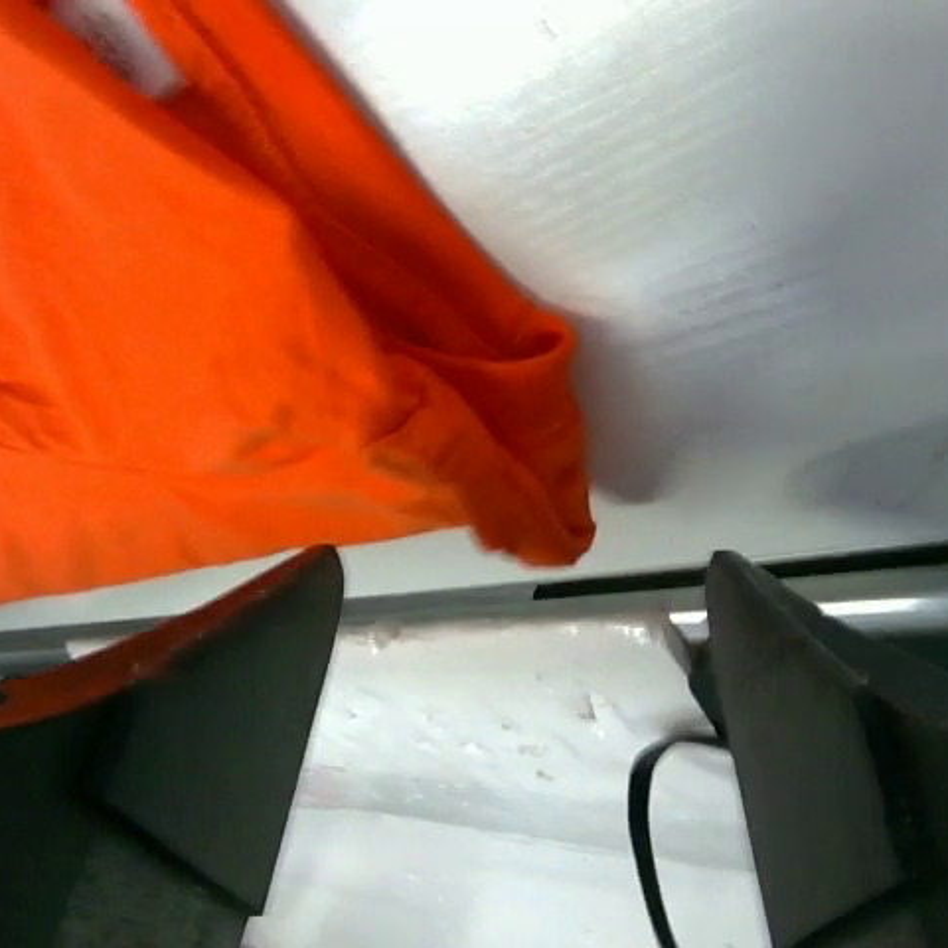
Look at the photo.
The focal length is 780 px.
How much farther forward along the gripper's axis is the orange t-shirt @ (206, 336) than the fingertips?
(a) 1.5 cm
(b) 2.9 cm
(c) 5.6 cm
(c)
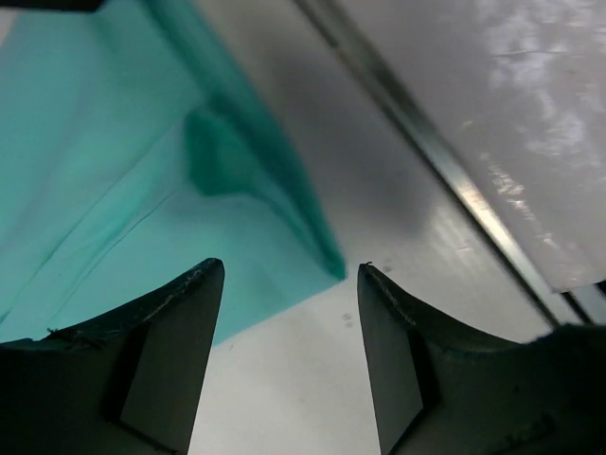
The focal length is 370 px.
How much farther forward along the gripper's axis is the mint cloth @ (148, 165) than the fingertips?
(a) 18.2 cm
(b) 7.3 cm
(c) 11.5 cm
(b)
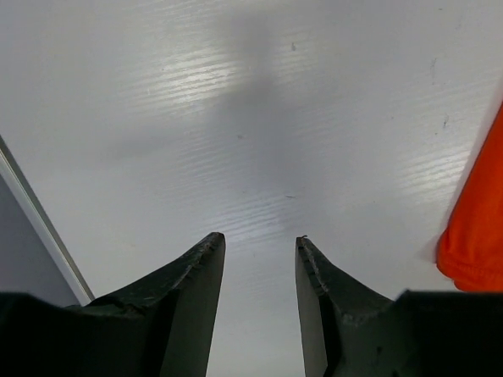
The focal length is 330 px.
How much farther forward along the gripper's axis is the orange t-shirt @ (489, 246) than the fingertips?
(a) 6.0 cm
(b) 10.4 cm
(a)
